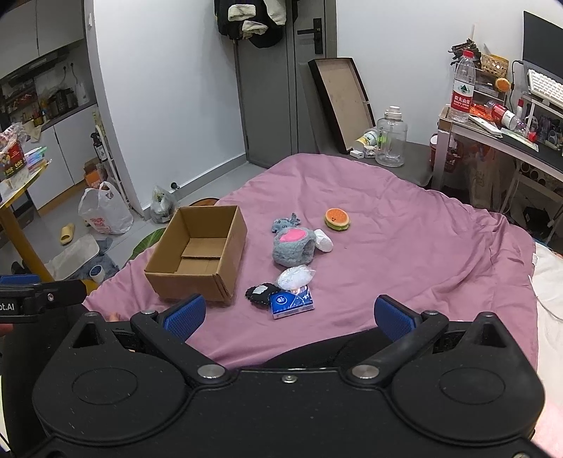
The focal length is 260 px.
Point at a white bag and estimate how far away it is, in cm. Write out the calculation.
Pixel: (295, 277)
Endpoints: (278, 286), (312, 269)
Size in the image = √((312 - 278)² + (286 - 269)²) = 38 px
Actual size ≈ 7.0 cm
Depth = focal length · actual size / size in the image = 260 · 7.0 / 38 = 47.9 cm
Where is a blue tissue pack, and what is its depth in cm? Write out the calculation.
Pixel: (291, 301)
Endpoints: (270, 307), (311, 296)
Size in the image = √((311 - 270)² + (307 - 296)²) = 42 px
Actual size ≈ 7.5 cm
Depth = focal length · actual size / size in the image = 260 · 7.5 / 42 = 46.4 cm
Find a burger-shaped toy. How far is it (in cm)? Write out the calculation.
Pixel: (337, 218)
Endpoints: (323, 219), (349, 219)
Size in the image = 349 - 323 = 26 px
Actual size ≈ 6.3 cm
Depth = focal length · actual size / size in the image = 260 · 6.3 / 26 = 63.0 cm
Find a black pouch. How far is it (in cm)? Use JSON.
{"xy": [260, 294], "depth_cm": 47.4}
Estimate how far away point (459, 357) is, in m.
0.054
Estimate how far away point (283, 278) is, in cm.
48.5
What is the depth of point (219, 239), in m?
0.626
